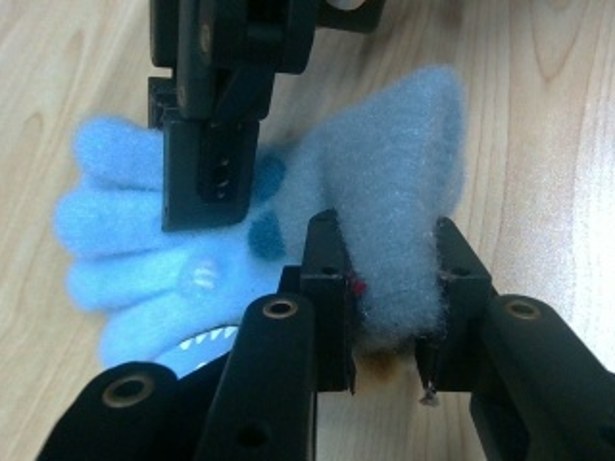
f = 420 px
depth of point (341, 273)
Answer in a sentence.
The camera is separated from point (341, 273) by 7.5 centimetres.
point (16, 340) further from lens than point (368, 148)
yes
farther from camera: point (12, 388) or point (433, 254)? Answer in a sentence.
Of the pair point (12, 388) and point (433, 254), the one farther out is point (12, 388).
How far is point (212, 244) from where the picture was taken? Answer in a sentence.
Point (212, 244) appears at a camera distance of 11.4 centimetres.
